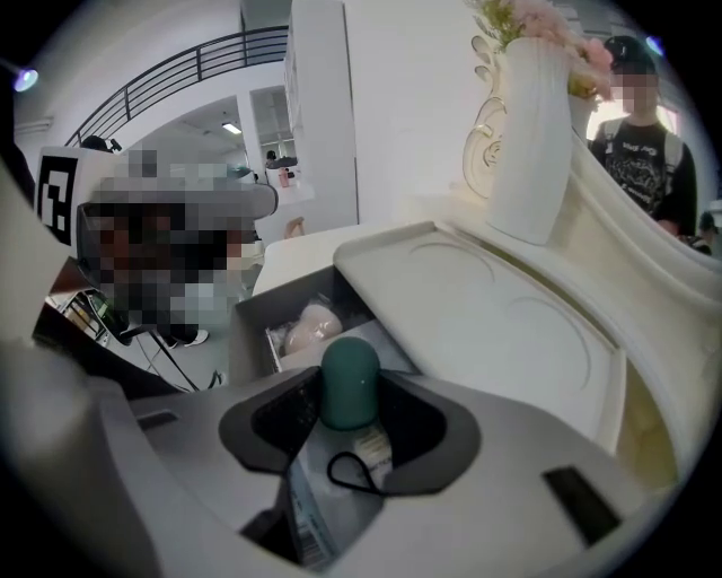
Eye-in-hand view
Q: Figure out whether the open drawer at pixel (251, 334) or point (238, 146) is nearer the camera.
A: The open drawer at pixel (251, 334) is closer.
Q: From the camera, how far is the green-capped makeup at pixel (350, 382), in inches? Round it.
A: Its depth is about 4 inches.
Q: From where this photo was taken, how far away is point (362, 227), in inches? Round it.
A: Estimated at 17 inches.
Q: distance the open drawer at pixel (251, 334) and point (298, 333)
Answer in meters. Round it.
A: I get 0.05 meters.
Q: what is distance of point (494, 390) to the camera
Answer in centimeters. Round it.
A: It's about 7 centimeters away.
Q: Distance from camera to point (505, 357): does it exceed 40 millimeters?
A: Yes
